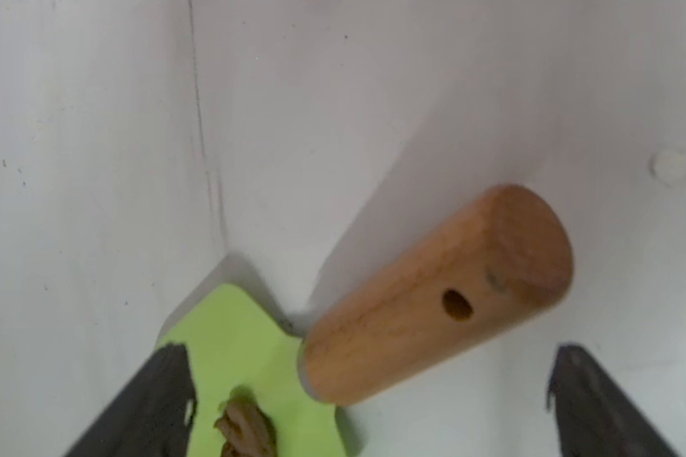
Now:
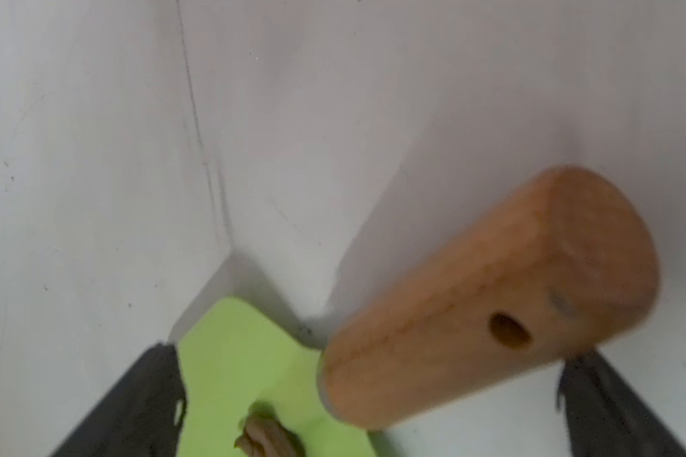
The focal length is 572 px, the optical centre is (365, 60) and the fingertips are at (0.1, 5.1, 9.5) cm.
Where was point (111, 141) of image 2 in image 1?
[122, 152]
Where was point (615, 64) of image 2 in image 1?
[543, 96]
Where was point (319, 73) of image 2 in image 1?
[310, 97]
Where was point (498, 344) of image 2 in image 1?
[448, 317]
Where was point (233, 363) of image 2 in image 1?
[223, 352]
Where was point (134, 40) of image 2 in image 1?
[151, 63]
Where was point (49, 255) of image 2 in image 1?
[52, 257]
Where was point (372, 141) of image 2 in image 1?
[353, 157]
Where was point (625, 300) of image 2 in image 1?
[542, 283]
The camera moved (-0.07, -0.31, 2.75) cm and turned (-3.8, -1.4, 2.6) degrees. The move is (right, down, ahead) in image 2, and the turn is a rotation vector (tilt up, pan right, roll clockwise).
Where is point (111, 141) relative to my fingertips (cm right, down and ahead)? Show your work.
Match in image 1: (122, 152)
Lens distortion: small
With the camera's turn undone = (122, 152) rotated by (3.8, 1.4, -2.6) degrees = (144, 123)
Shift in x = 144 - 111 = 33 px
Pixels from centre = 144 - 365 = -221 px
Depth = (focal length × move right - pixels from centre × move ahead) / shift = (572 × (-0.07) - (-221) × 2.75) / 33 = (-40.04 - (-607.75)) / 33 = 567.71 / 33 = 17.2 cm
Right of the camera = (x - centre x) × depth / focal length = (111 - 365) × 17.2 / 572 = -7.6 cm
Down from the camera = (y - centre y) × depth / focal length = (141 - 60) × 17.2 / 572 = 2.4 cm
Offset = (right, down, depth) - fingertips = (-7.6, 2.4, 17.2) - (0.1, 5.1, 9.5) = (-7.7, -2.7, 7.7) cm
Between the fingers? no
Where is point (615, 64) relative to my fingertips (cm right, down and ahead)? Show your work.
Match in image 1: (543, 96)
Lens distortion: small
With the camera's turn undone = (543, 96) rotated by (3.8, 1.4, -2.6) degrees = (559, 50)
Shift in x = 559 - 615 = -56 px
Pixels from centre = 559 - 365 = 194 px
Depth = (focal length × move right - pixels from centre × move ahead) / shift = (572 × (-0.07) - 194 × 2.75) / (-56) = (-40.04 - 533.5) / (-56) = -573.54 / (-56) = 10.2 cm
Right of the camera = (x - centre x) × depth / focal length = (615 - 365) × 10.2 / 572 = 4.5 cm
Down from the camera = (y - centre y) × depth / focal length = (64 - 60) × 10.2 / 572 = 0.1 cm
Offset = (right, down, depth) - fingertips = (4.5, 0.1, 10.2) - (0.1, 5.1, 9.5) = (4.4, -5.0, 0.7) cm
Between the fingers? no
